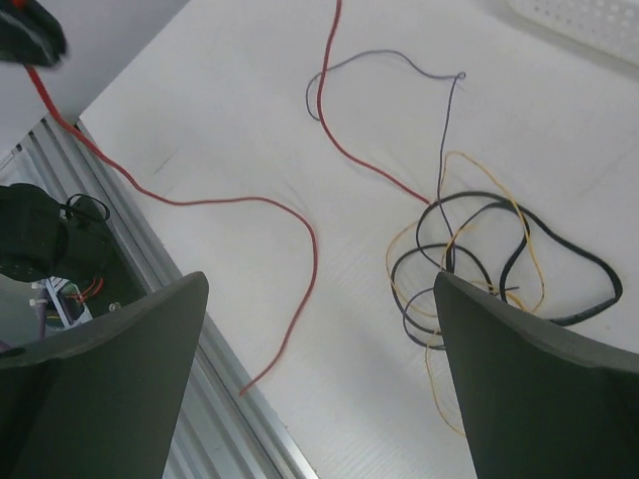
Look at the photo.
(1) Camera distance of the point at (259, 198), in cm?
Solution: 44.5 cm
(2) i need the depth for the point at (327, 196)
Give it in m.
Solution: 0.416 m
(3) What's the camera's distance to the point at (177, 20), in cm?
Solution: 60.3 cm
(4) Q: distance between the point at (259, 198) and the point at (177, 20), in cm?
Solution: 36.3 cm
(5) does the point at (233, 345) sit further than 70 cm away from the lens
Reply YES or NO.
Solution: NO
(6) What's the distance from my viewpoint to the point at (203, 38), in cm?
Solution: 56.7 cm
